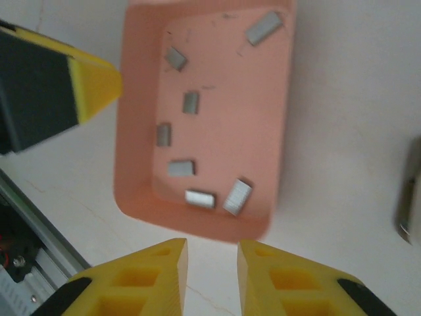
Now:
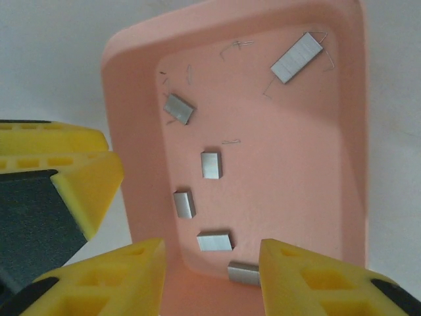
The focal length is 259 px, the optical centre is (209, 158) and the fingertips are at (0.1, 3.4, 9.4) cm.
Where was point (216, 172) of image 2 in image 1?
[192, 109]
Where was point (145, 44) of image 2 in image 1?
[160, 1]
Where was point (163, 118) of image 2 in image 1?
[162, 66]
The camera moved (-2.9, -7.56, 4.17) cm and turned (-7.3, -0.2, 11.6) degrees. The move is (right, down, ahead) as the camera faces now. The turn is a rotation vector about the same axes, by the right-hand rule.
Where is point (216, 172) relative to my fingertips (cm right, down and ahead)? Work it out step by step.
In image 1: (192, 109)
Lens distortion: small
Corrected for the turn = (192, 109) rotated by (7.3, 0.2, -11.6) degrees = (179, 79)
Shift in y = 79 - 172 = -93 px
Pixels from centre = 79 - 158 = -79 px
Depth = (focal length · move down - pixels from centre · move ahead) / shift = (259 · (-7.56) - (-79) · 4.17) / (-93) = (-1958.04 - (-329.43)) / (-93) = -1628.61 / (-93) = 17.5 cm
Right of the camera = (x - centre x) · depth / focal length = (216 - 209) · 17.5 / 259 = 0.5 cm
Down from the camera = (y - centre y) · depth / focal length = (172 - 158) · 17.5 / 259 = 0.9 cm
From the fingertips = (right, down, depth) - fingertips = (0.5, 0.9, 17.5) - (0.1, 3.4, 9.4) = (0.4, -2.5, 8.1) cm
Would closing now pinch that exact spot? no
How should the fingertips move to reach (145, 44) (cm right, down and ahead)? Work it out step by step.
In image 1: (160, 1)
Lens distortion: small
Corrected for the turn = (160, 1) rotated by (7.3, 0.2, -11.6) degrees = (120, -33)
Shift in y = -33 - 44 = -77 px
Pixels from centre = -33 - 158 = -191 px
Depth = (focal length · move down - pixels from centre · move ahead) / shift = (259 · (-7.56) - (-191) · 4.17) / (-77) = (-1958.04 - (-796.47)) / (-77) = -1161.57 / (-77) = 15.1 cm
Right of the camera = (x - centre x) · depth / focal length = (145 - 209) · 15.1 / 259 = -3.7 cm
Down from the camera = (y - centre y) · depth / focal length = (44 - 158) · 15.1 / 259 = -6.6 cm
From the fingertips = (right, down, depth) - fingertips = (-3.7, -6.6, 15.1) - (0.1, 3.4, 9.4) = (-3.8, -10.0, 5.7) cm
Would closing now pinch that exact spot? no
